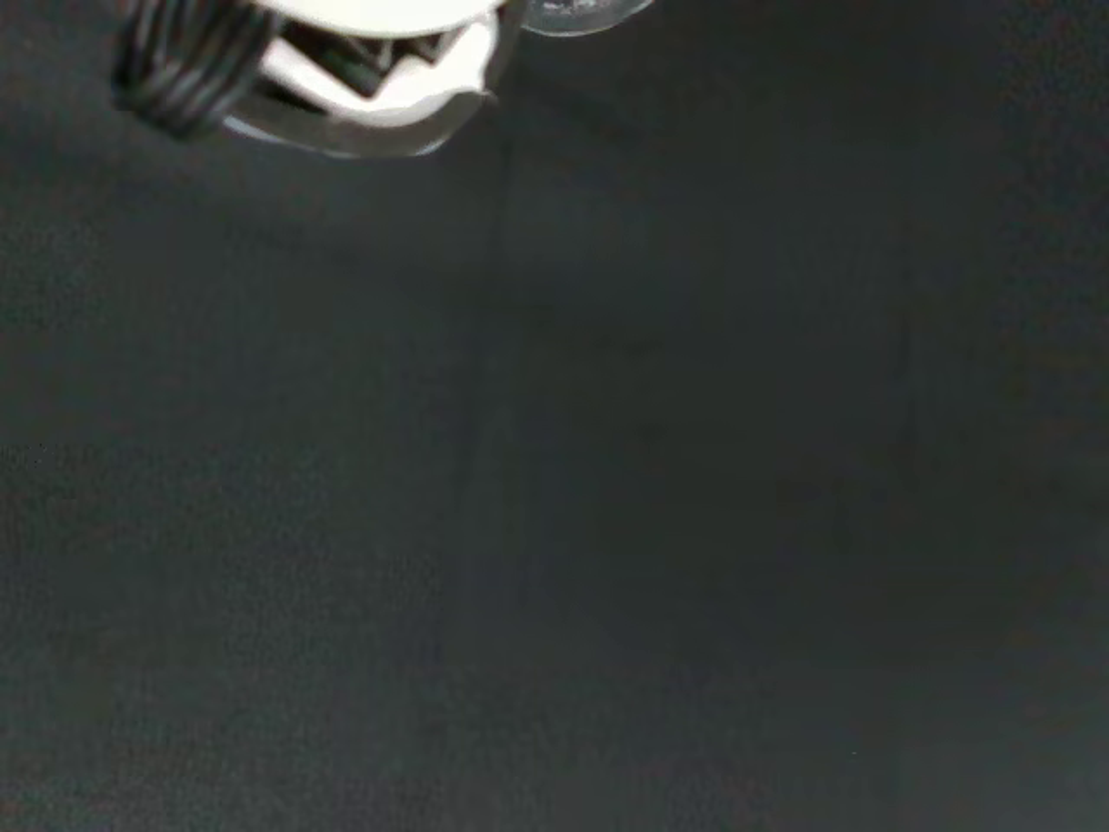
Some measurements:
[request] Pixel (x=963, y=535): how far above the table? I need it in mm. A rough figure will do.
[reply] Around 0mm
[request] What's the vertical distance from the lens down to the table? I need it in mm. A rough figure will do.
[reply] Around 300mm
